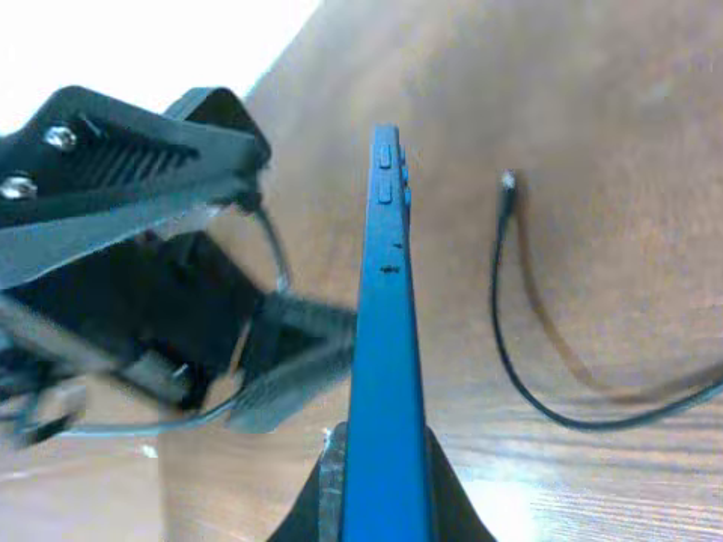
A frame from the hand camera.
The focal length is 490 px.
what is distance between the point at (514, 39) and the point at (463, 353)
In inches, please.
Answer: 7.7
For the log: distance between the point at (639, 331) and the point at (53, 241), in inches?
Answer: 9.3
Estimate depth: the point at (463, 353). In inches, please.
Answer: 12.4
